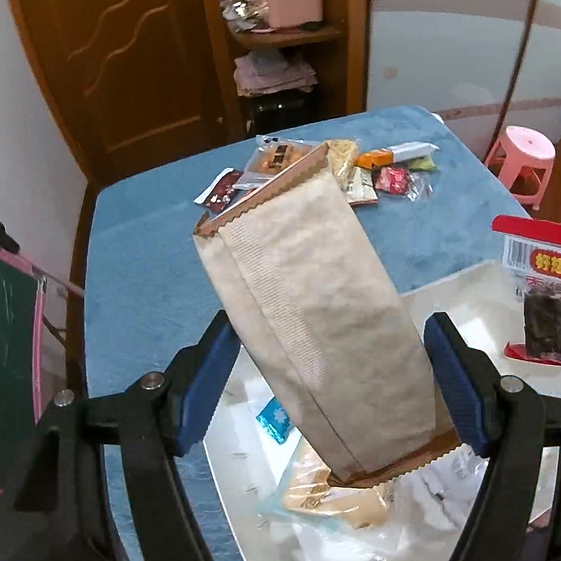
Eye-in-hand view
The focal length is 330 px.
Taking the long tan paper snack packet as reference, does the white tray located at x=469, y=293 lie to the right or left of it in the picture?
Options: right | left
right
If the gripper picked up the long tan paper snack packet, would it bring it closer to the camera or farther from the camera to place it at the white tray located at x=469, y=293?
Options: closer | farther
farther
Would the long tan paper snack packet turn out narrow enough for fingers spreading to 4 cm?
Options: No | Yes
No
